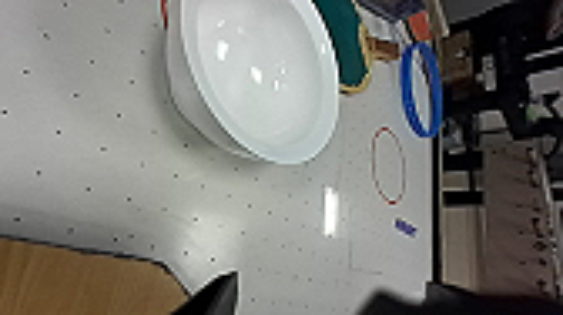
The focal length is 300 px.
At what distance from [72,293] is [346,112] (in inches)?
13.64

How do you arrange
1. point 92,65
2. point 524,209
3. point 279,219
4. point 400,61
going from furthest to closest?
point 524,209
point 400,61
point 279,219
point 92,65

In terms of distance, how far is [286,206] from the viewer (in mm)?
305

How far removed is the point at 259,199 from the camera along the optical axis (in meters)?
0.28

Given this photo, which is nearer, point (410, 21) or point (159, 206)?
point (159, 206)

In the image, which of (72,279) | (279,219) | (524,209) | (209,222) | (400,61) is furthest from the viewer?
(524,209)

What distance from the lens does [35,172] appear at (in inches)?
6.58

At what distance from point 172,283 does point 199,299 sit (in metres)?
0.12

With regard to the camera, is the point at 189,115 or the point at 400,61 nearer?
the point at 189,115

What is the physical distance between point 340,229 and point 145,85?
0.26 m

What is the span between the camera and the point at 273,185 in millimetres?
295

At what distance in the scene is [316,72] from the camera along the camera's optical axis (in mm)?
257

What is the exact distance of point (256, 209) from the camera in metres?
0.28

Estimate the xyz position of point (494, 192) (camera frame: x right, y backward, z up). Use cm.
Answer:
(113.0, -160.8, -18.6)

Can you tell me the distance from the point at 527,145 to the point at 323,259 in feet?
5.77

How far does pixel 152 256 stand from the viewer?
20.6 centimetres

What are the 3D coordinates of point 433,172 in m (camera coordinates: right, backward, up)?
(0.307, -0.611, -0.030)

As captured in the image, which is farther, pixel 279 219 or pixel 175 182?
pixel 279 219

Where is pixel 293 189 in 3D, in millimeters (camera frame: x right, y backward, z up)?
(12, -314, -33)

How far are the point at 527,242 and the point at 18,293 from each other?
1858mm

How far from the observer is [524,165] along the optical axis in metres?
1.55

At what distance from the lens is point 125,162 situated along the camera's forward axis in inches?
7.93

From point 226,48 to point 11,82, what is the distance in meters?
0.15
